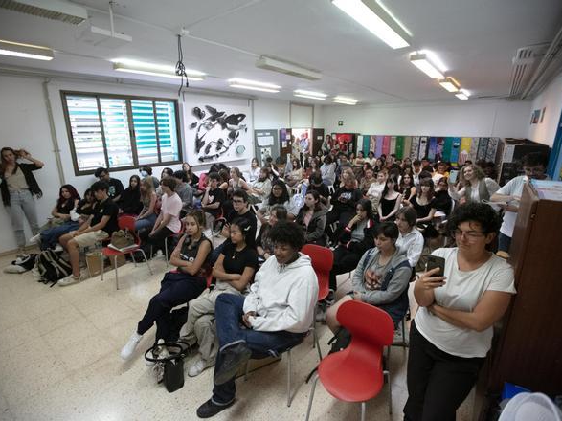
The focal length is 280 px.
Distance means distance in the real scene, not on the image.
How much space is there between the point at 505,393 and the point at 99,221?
15.9ft

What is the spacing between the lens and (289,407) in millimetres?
2103

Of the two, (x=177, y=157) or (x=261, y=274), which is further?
(x=177, y=157)

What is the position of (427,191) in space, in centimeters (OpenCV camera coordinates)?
(219, -28, 426)

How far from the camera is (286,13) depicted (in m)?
2.61

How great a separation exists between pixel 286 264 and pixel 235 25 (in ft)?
8.21

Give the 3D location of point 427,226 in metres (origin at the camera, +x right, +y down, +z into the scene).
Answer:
(2.08, 0.23, 4.05)

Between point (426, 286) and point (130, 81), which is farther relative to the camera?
point (130, 81)

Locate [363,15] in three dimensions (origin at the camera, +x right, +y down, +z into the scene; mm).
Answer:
(711, -1691, 2446)

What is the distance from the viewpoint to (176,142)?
7.36 meters

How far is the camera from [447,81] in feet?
19.0

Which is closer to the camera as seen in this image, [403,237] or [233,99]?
[403,237]

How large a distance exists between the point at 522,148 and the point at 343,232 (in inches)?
157

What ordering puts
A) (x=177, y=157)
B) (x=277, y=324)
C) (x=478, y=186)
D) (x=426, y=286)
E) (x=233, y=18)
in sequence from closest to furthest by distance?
(x=426, y=286), (x=277, y=324), (x=233, y=18), (x=478, y=186), (x=177, y=157)

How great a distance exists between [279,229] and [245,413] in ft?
4.53

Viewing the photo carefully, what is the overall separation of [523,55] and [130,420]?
6.01 meters

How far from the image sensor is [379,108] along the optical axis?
11.9 m

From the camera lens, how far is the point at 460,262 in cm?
154

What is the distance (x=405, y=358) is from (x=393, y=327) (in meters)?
1.07

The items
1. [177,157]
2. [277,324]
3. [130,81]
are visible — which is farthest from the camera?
[177,157]

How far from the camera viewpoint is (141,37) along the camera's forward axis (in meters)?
3.24

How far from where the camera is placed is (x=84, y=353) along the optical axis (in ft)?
8.53

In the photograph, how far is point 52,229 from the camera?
4.43 metres
